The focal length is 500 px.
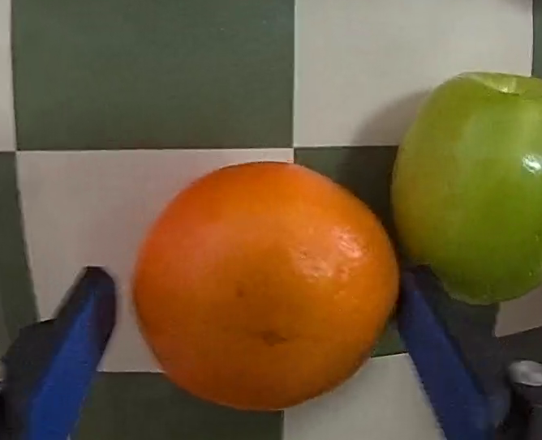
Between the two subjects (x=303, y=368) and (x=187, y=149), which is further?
(x=187, y=149)

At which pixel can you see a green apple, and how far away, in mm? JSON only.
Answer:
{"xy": [492, 186], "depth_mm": 95}

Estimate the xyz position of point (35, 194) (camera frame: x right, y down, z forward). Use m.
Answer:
(-0.066, -0.006, 0.129)

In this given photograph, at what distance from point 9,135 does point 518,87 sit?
0.430ft

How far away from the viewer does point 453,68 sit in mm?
134

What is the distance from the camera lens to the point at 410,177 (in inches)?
4.31

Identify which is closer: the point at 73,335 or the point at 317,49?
the point at 73,335

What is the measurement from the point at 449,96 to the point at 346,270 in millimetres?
45

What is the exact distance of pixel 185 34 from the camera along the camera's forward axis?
121 millimetres

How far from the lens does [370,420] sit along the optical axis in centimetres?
17.3

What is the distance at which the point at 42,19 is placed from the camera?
0.114m

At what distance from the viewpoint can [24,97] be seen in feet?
0.395

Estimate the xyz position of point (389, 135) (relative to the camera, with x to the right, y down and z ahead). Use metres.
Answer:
(0.034, -0.024, 0.138)

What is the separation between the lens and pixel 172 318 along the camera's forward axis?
96 millimetres

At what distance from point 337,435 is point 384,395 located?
2.4 cm

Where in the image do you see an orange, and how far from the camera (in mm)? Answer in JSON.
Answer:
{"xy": [265, 287], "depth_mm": 91}

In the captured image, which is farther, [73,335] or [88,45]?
[88,45]

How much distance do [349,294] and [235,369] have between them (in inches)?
1.07

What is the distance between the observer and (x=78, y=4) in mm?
114
